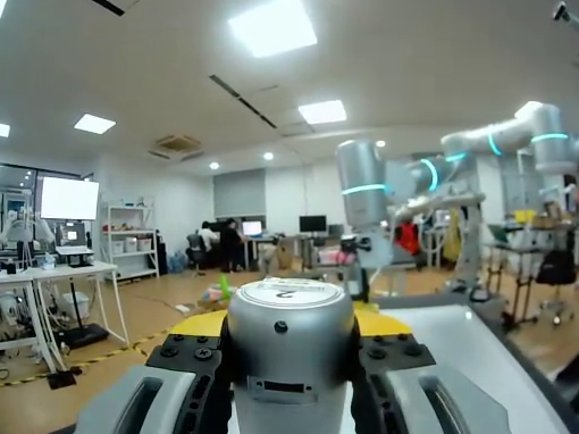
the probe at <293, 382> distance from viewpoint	0.07 m
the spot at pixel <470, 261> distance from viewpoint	1.76 m
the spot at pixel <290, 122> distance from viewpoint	3.57 m
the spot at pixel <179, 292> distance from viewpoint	3.40 m
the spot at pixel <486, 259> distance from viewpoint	2.93 m
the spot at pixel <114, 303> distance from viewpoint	2.46 m
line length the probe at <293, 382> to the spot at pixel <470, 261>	2.42 m
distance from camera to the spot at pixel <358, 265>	0.50 m
